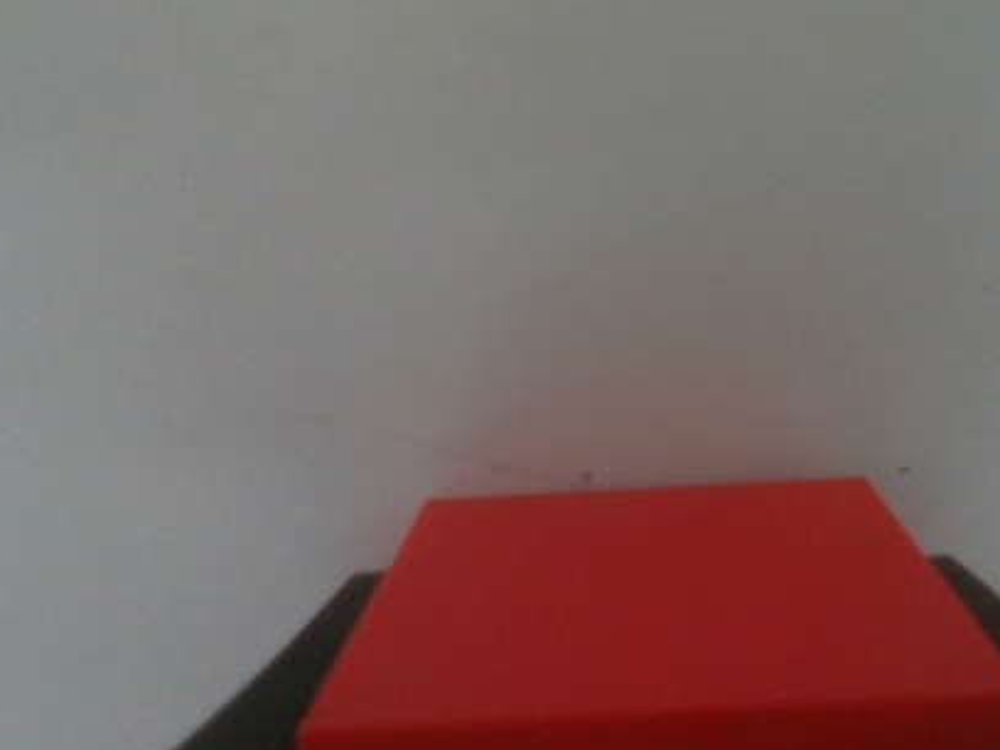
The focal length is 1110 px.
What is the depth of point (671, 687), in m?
0.08
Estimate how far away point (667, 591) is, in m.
0.10
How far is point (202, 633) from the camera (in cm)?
11.8
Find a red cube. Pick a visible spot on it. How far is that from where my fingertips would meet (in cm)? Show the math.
Where the fingertips would meet: at (676, 652), depth: about 11.9 cm
Red cube: at (647, 652), depth: about 8.6 cm
Ahead = object depth - fingertip depth = 8.6 - 11.9 = -3.3 cm
Right of the fingertips: about -0.3 cm
Down from the fingertips: about -0.8 cm
Straight-line distance = sqrt(ahead^2 + right^2 + down^2) = sqrt((-3.3)^2 + (-0.3)^2 + (-0.8)^2) = 3.4 cm
